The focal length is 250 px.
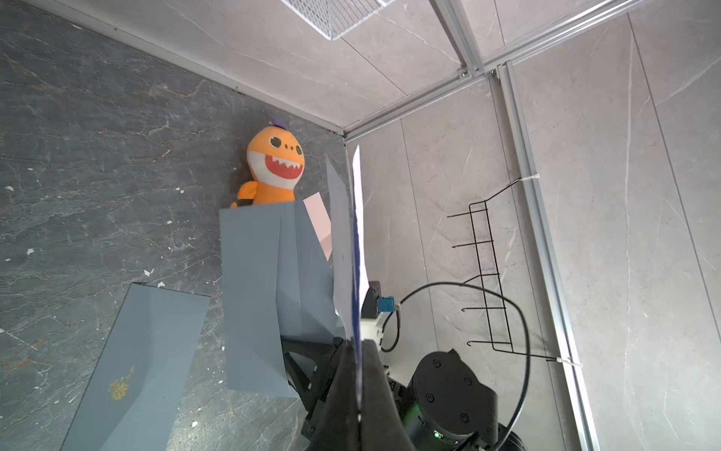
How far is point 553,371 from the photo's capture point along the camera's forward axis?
55.9 centimetres

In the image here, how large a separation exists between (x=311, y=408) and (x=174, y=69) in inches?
21.34

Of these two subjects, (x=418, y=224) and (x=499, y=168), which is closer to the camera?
(x=499, y=168)

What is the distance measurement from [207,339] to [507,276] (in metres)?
0.65

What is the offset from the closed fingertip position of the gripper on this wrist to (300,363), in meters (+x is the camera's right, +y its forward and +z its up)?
(-0.066, 0.185, -0.103)

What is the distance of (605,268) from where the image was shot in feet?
1.68

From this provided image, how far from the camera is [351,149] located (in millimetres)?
887

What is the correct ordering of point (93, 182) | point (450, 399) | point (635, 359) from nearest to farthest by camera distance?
point (450, 399), point (93, 182), point (635, 359)

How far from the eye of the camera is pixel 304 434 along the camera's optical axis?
0.25m

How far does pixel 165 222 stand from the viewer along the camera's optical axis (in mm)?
395

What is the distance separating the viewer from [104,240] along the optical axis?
33.7 cm

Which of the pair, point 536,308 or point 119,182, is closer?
point 119,182

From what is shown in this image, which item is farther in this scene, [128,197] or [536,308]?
[536,308]

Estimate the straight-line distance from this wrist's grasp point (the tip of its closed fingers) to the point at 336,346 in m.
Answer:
0.20

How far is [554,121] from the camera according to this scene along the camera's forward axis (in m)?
0.56

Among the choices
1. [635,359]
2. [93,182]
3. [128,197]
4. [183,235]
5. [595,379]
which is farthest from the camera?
[595,379]

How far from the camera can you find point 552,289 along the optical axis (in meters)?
0.54

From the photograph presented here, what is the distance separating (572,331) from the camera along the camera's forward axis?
1.706ft

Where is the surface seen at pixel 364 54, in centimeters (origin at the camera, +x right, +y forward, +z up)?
(1.0, 55.2, 33.0)

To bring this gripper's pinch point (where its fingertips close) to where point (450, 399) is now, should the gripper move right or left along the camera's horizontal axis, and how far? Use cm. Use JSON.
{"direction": "right", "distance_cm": 7.0}

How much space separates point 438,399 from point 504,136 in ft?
2.00

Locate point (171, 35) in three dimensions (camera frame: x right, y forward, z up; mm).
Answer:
(-323, 430, 288)

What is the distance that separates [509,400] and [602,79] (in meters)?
0.70

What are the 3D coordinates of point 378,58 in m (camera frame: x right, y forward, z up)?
(0.043, 0.569, 0.333)

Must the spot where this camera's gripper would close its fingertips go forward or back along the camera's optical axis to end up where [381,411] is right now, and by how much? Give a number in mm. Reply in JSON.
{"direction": "back", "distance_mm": 31}

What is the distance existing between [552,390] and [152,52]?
100.5 cm

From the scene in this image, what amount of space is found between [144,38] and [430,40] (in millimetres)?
537
